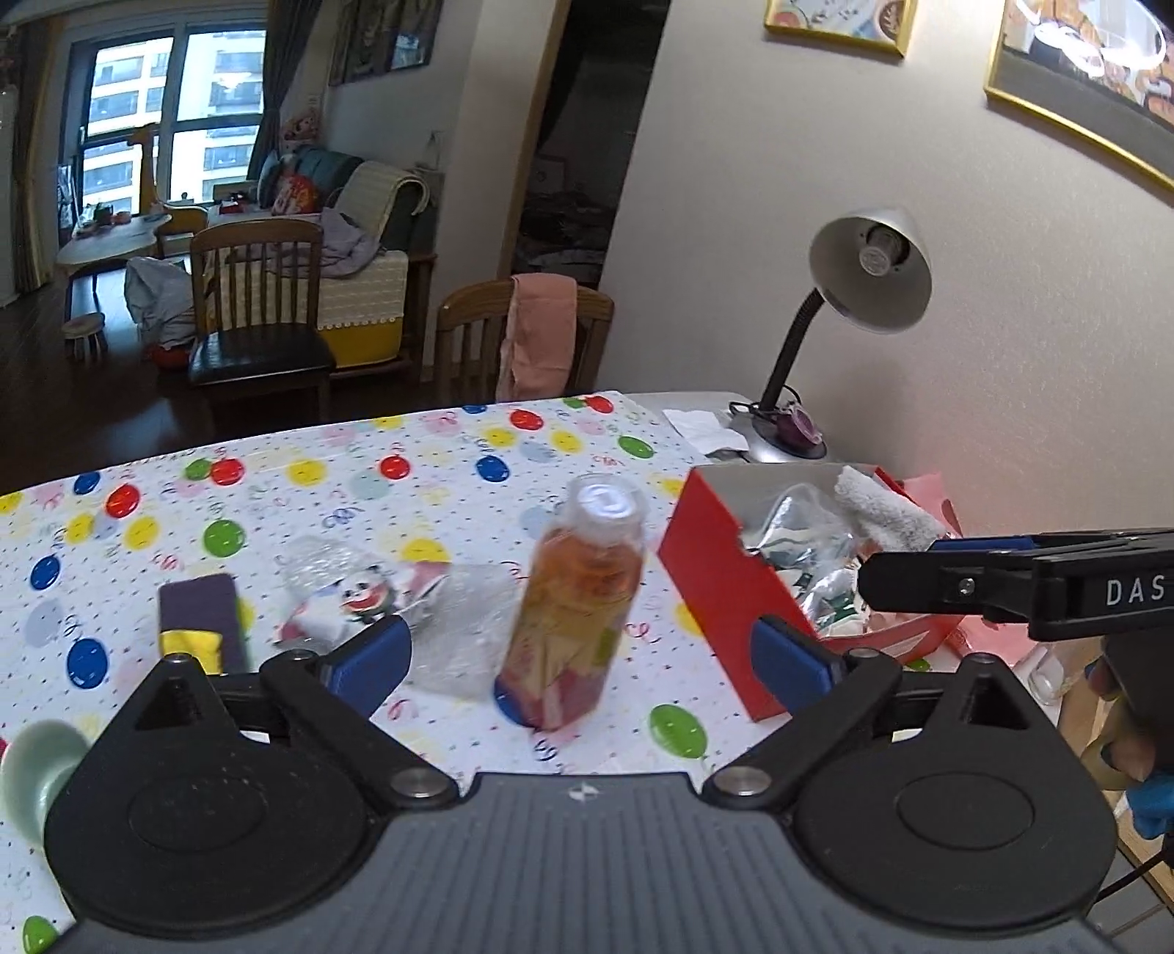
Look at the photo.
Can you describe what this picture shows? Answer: A gripper is facing a table with a balloon-patterned tablecloth that holds a bottle, a red box, a lamp and other small items, with a living room in the background.
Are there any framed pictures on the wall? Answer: Yes, there are framed pictures on the wall.
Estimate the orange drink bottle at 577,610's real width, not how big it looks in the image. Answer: Around 6.2 cm, I'd say.
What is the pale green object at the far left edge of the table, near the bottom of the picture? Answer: It is a pale green bowl or cup.
